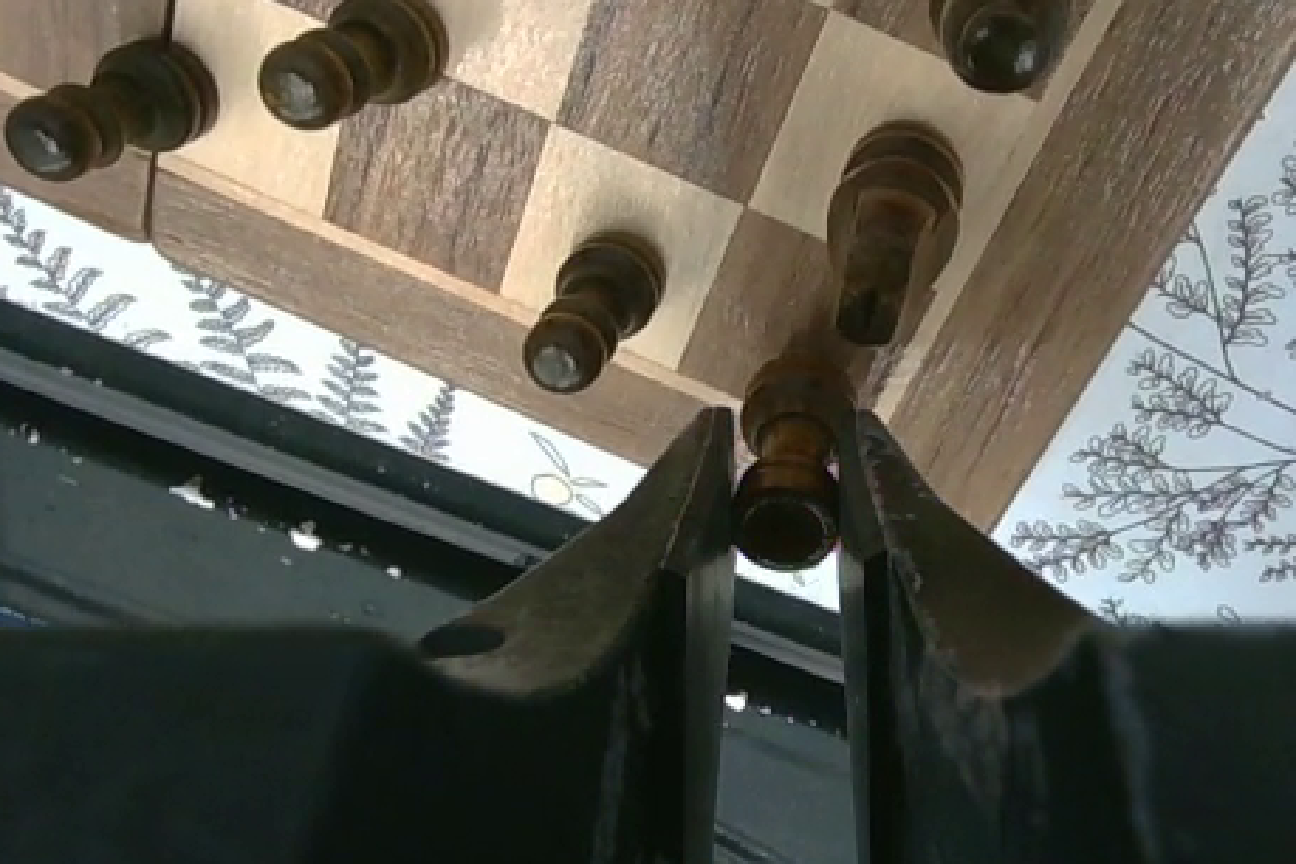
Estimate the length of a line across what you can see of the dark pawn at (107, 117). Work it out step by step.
Real size: about 2.8 cm
Opposite edges: (18, 162), (205, 68)
Size in pixels = sqrt((205 - 18)^2 + (162 - 68)^2) = 209 px
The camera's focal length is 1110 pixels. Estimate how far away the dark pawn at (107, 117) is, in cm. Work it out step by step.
Distance = focal length * real size / size in pixels = 1110 * 2.8 / 209 = 14.9 cm
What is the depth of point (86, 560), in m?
0.254
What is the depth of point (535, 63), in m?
0.154
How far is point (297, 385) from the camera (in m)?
0.220
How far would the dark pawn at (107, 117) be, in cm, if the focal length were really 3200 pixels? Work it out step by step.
Distance = focal length * real size / size in pixels = 3200 * 2.8 / 209 = 42.9 cm
